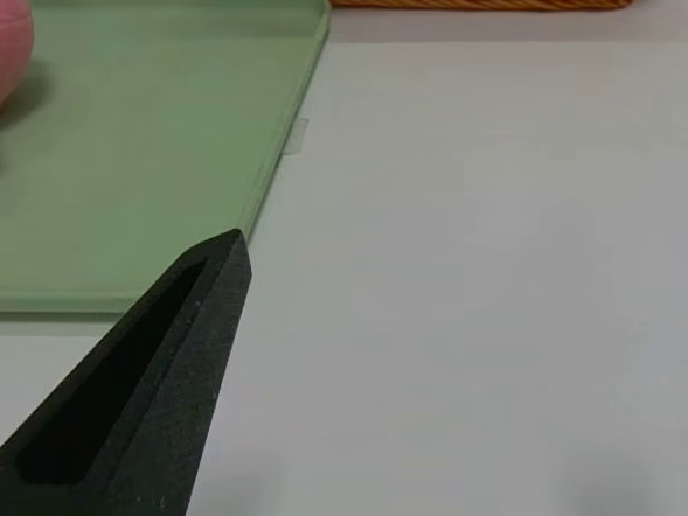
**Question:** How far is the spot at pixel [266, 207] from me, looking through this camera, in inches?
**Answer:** Around 12.7 inches

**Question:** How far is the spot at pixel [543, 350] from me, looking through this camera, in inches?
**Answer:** Around 9.5 inches

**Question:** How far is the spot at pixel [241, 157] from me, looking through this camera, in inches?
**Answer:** Around 13.7 inches

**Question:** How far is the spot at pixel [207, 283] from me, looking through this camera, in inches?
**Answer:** Around 4.2 inches

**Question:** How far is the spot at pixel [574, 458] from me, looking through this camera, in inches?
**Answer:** Around 8.2 inches

